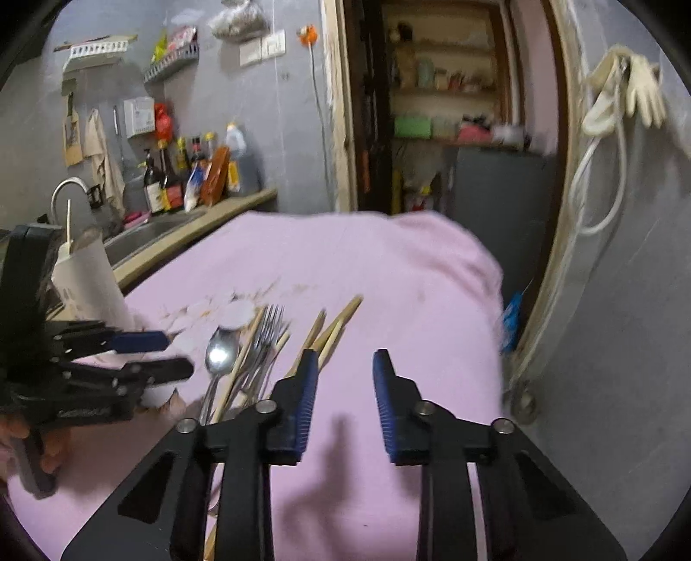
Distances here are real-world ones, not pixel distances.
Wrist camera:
Between the spot at 119,249 and the spot at 360,516, the distance is 96.3 centimeters.
In the comparison between the spot at 360,516 and the spot at 147,177, the closer to the camera is the spot at 360,516.
The spot at 408,192 sits deeper in the scene than the spot at 296,340, by 161.5 centimeters.
Measured point to point, the spot at 315,360 and the spot at 408,192 are 195.1 centimeters apart.
The distance between the camera and the spot at 119,249 comes out to 64.7 centimeters.
The camera is separated from the spot at 492,315 by 23.8 centimeters.
The distance from the spot at 296,340 to the spot at 492,315 is 19.5 centimeters.
